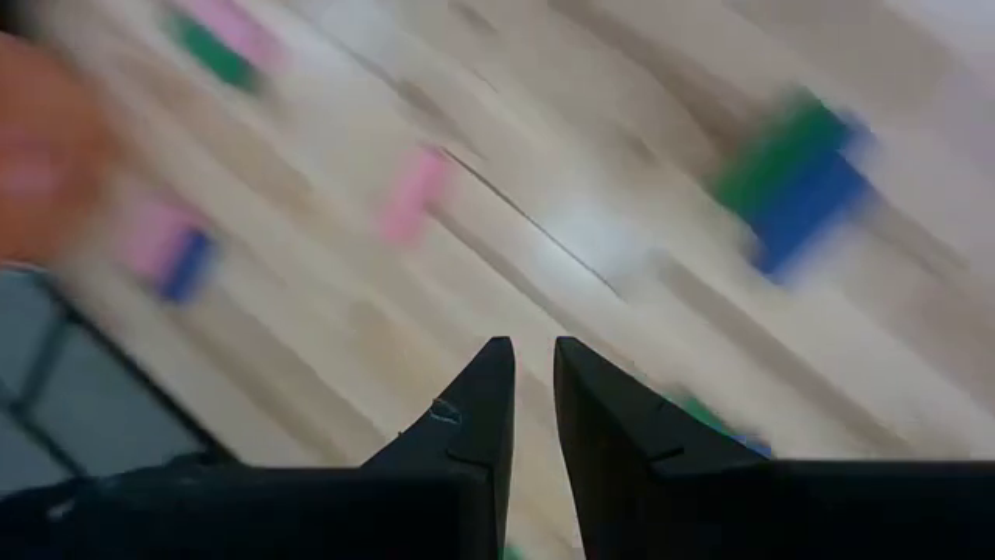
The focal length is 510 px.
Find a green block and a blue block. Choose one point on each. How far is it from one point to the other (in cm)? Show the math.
Green block: pixel (810, 131), depth ~ 29.3 cm
Blue block: pixel (830, 187), depth ~ 29.5 cm
Offset across the image ~ 3.5 cm
Depth offset = 29.5 - 29.3 = 0.2 cm
Distance = sqrt(offset across the image**2 + depth offset**2) = sqrt(3.5**2 + 0.2**2) = 3.5 cm
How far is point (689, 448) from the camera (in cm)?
6.2
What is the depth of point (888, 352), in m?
0.303
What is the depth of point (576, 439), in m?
0.089
